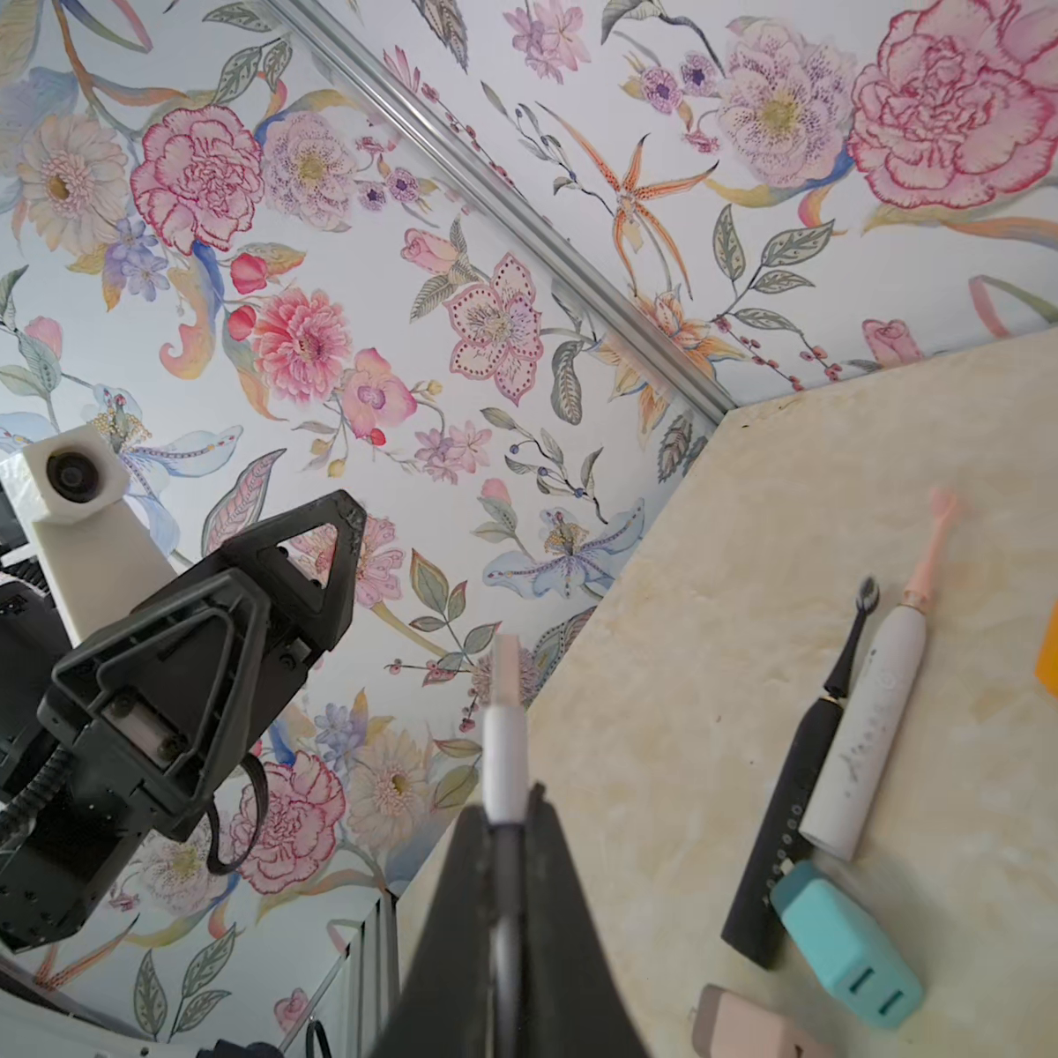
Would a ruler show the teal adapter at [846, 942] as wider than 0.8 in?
Yes.
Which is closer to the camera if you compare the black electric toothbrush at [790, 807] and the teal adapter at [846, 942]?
The teal adapter.
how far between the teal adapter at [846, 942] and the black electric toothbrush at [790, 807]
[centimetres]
Roughly 8.7 cm.
